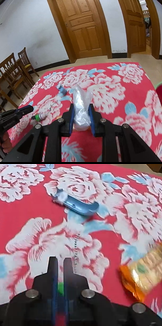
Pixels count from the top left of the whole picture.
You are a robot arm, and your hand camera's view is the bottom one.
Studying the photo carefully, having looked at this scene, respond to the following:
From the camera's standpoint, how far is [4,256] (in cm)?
16.2

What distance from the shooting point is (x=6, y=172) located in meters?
0.25

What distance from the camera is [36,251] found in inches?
7.00

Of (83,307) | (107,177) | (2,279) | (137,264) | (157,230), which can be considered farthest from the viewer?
(107,177)

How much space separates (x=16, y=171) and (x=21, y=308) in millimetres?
265

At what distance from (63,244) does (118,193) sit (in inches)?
6.59

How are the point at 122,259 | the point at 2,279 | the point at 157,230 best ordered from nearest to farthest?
the point at 2,279 < the point at 122,259 < the point at 157,230

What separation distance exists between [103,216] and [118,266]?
0.282 feet

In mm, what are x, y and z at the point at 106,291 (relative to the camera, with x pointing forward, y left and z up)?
(173, -29, -51)

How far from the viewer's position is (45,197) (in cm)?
23.4

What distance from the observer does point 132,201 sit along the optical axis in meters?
0.29

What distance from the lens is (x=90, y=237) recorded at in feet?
0.69

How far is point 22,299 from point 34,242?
11.5 cm

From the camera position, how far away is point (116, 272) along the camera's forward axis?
0.19 metres

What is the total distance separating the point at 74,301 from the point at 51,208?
6.66 inches

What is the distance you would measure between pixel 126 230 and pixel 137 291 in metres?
0.10

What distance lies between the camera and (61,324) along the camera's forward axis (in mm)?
140

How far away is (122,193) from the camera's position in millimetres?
300

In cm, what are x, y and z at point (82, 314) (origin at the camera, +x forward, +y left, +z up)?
(7.3, -0.1, -3.3)

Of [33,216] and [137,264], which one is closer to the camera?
[137,264]

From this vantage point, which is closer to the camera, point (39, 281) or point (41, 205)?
point (39, 281)

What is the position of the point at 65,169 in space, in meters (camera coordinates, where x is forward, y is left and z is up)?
(0.298, 0.029, 0.150)

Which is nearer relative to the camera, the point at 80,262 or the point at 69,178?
the point at 80,262
